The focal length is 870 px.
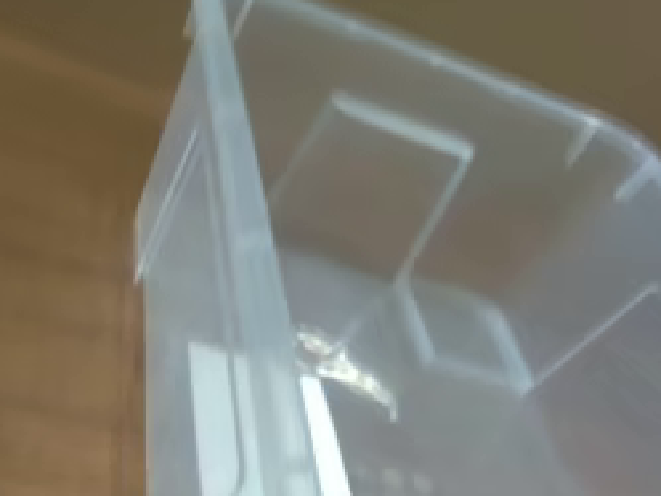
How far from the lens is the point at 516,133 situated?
52.8cm

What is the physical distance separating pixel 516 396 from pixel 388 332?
81 mm

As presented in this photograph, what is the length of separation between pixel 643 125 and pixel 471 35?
168mm

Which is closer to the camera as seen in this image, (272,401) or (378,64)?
(272,401)

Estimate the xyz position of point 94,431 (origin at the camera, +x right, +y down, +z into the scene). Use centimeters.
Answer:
(-9.5, 7.4, 33.5)

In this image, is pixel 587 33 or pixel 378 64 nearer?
pixel 378 64

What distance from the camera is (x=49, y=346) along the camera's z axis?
0.359m

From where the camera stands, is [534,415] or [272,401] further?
[534,415]

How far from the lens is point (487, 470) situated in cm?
44.3

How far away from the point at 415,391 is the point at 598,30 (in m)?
0.324

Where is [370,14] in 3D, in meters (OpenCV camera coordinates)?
(0.024, -0.158, 0.604)

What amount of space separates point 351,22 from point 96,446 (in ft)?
0.868

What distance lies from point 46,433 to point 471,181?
0.999 feet

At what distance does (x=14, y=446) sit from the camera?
309mm

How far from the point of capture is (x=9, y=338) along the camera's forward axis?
350mm

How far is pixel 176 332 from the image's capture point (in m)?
0.331

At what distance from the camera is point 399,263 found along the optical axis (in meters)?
0.540

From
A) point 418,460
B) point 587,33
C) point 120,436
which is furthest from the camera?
point 587,33

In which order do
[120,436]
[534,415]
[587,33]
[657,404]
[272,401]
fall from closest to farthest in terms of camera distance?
[272,401]
[120,436]
[657,404]
[534,415]
[587,33]

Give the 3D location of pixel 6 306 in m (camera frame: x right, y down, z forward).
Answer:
(-0.143, 0.026, 0.365)

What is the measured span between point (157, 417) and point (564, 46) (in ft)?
1.465

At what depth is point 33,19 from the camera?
0.553 metres

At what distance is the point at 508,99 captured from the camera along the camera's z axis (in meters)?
0.516
